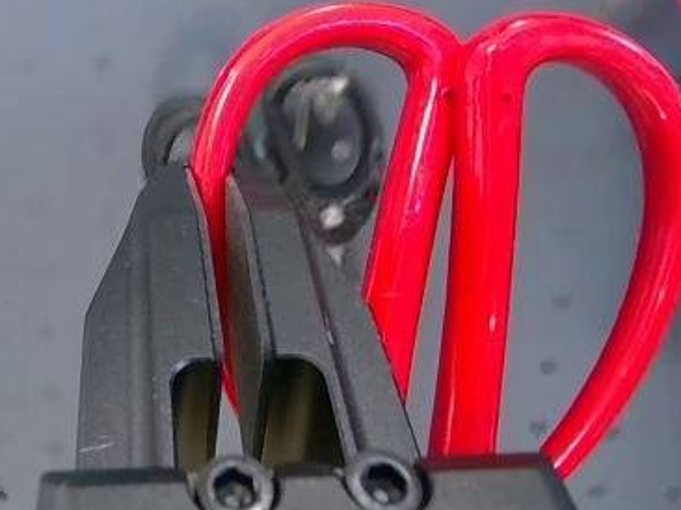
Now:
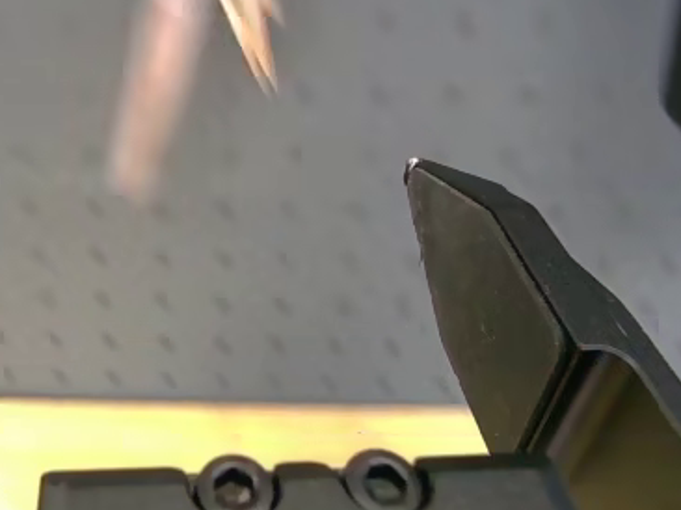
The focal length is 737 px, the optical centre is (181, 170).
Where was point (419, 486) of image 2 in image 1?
on the gripper
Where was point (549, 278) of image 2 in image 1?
on the gripper
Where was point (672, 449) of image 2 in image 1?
on the gripper
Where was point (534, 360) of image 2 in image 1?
on the gripper
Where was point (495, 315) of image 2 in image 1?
on the gripper
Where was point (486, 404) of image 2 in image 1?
on the gripper
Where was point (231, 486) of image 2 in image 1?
on the gripper
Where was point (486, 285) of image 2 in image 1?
on the gripper
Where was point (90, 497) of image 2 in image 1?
on the gripper
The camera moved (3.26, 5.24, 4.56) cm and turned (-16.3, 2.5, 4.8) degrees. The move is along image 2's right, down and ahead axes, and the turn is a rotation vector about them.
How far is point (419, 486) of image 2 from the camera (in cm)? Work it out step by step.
In image 1: it moves with the camera, so can't triangulate
Depth ~ 6.4 cm
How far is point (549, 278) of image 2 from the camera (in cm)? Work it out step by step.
In image 1: it moves with the camera, so can't triangulate
Depth ~ 9.3 cm
